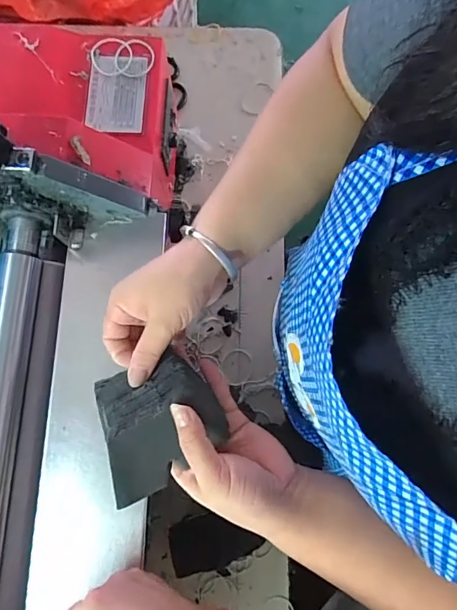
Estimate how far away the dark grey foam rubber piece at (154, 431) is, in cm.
31.8
